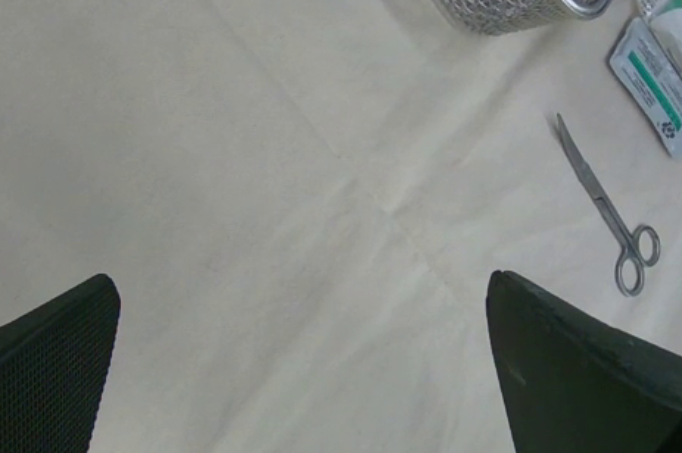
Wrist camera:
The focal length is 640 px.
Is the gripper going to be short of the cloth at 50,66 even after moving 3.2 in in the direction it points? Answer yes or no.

yes

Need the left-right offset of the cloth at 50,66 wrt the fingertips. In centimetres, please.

9.6 cm to the left

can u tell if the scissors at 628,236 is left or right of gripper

right

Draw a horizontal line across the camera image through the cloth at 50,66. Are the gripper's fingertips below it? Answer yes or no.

yes

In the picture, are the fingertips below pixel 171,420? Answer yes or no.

no

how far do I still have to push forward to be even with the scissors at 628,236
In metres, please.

0.171 m

